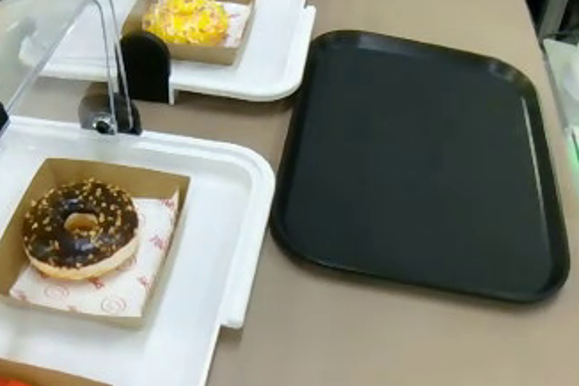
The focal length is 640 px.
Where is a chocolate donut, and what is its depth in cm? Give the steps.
Position in the image: (82, 228)
Endpoints: (22, 229), (137, 229)
Size in pixels = 137 − 22 = 115 px
True size ≈ 9.4 cm
Depth = focal length × true size ÷ size in pixels = 640 × 9.4 ÷ 115 = 52.3 cm
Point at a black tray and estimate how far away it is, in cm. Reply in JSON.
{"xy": [418, 173], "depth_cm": 58.0}
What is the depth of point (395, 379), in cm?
45.2
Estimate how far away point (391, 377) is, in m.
0.454
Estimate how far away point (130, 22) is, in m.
0.684
